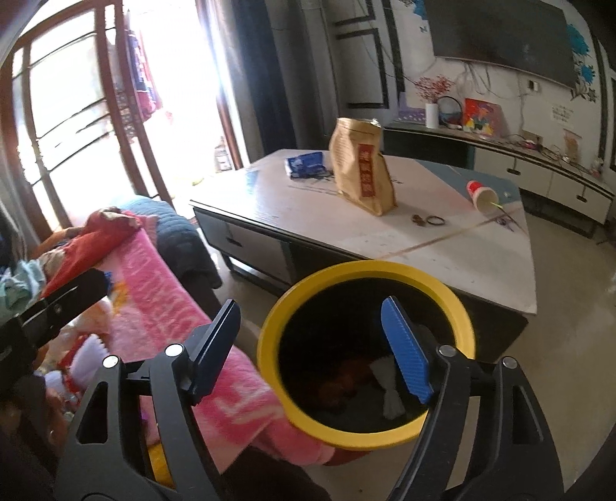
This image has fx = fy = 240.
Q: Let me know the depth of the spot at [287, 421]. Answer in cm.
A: 18.9
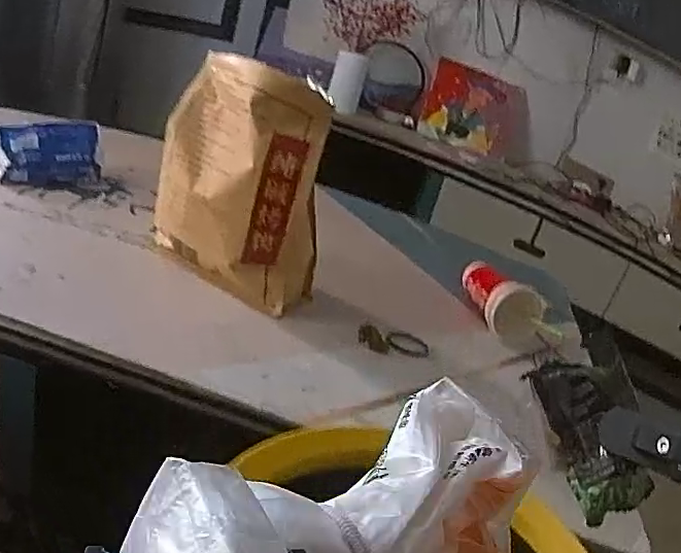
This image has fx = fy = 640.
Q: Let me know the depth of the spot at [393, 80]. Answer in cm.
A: 210.2
